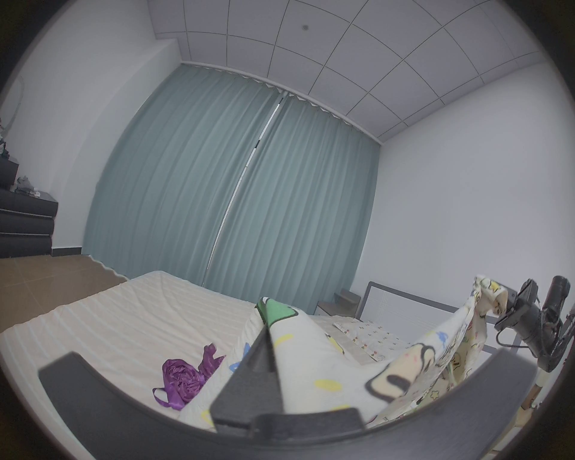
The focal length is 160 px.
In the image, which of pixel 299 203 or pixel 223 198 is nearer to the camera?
pixel 223 198

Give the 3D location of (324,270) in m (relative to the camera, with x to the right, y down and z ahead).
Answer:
(0.434, 0.468, 1.717)

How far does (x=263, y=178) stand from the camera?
155.4cm

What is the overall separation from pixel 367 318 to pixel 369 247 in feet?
2.695

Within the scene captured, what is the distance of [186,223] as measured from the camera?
4.327ft

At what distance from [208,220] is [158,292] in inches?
31.72

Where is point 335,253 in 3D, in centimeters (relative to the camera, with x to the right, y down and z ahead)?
(58.0, 27.9, 175.9)

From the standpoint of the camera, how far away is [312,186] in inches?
66.90

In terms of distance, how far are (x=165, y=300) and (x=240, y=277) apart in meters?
0.797

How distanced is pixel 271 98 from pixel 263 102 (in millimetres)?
149

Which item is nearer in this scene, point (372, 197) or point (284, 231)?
point (284, 231)

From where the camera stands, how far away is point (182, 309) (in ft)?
2.277

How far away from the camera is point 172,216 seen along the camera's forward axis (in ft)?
4.210

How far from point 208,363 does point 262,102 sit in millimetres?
2357

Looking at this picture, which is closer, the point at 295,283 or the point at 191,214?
the point at 191,214

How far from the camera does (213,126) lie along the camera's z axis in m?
1.415

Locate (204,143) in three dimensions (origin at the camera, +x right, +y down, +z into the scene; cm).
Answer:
(-85.8, -91.2, 138.6)

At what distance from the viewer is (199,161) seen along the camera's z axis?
136.9 centimetres

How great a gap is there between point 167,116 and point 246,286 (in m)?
2.142

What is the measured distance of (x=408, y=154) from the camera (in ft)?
4.828

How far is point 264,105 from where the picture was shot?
1.577 metres
